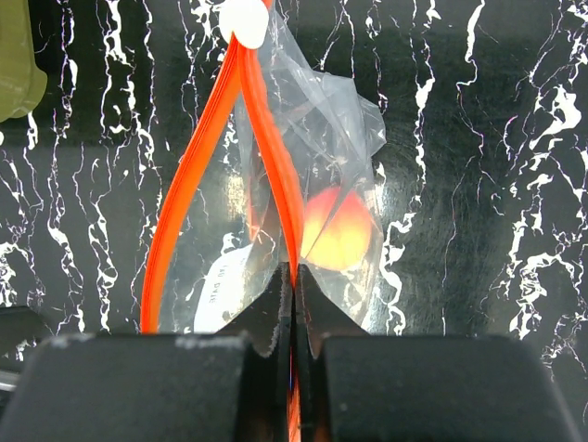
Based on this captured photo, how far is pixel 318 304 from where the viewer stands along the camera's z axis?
10.1 centimetres

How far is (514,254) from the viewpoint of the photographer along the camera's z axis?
0.349 meters

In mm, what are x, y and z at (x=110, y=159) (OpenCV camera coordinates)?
(-204, -69, 405)

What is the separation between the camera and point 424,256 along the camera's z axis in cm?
36.4

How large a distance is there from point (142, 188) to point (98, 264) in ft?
0.364

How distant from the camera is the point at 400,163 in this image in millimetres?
354

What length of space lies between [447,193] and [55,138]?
1.412ft

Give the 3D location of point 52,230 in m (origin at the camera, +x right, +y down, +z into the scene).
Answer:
(-0.289, 0.012, 0.432)

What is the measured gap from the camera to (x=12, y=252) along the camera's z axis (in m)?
0.447

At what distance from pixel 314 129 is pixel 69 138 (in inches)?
10.94

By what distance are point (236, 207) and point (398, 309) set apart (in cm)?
20.2

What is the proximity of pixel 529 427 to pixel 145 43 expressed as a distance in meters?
0.438

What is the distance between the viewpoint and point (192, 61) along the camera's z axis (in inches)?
14.64

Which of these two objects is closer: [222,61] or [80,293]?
[222,61]

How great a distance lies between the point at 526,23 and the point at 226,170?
30.9 centimetres

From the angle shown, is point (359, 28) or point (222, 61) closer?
point (359, 28)

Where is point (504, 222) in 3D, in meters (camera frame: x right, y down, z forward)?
(0.203, 0.001, 0.346)

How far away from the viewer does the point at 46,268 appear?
442mm

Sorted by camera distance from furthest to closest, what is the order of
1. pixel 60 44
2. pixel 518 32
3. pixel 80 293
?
pixel 80 293, pixel 60 44, pixel 518 32

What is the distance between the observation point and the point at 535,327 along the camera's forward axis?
14.02 inches

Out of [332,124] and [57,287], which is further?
[57,287]

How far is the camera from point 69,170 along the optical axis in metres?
0.416

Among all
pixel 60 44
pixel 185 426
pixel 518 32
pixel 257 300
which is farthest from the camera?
pixel 60 44
